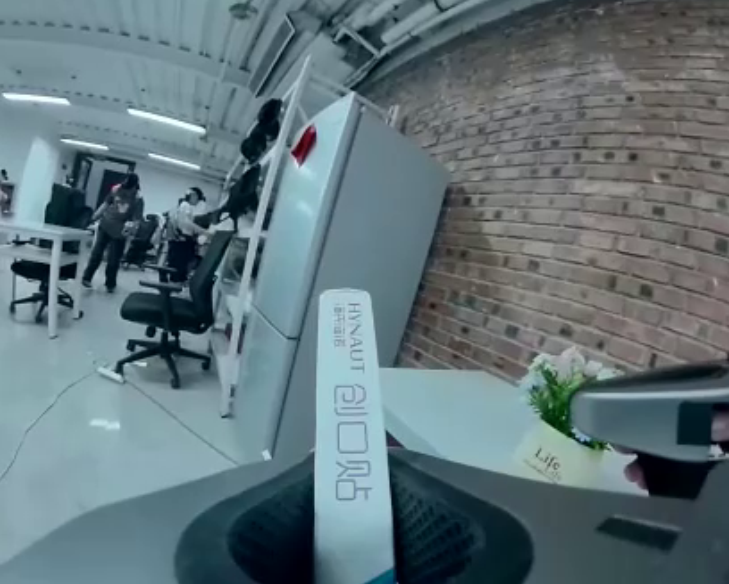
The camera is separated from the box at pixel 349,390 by 0.09 m.
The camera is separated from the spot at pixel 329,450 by 0.08 m.
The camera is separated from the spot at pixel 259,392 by 0.96 m.
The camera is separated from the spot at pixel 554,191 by 0.82 m.
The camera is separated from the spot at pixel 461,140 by 1.18 m.
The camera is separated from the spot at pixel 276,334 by 0.91 m.
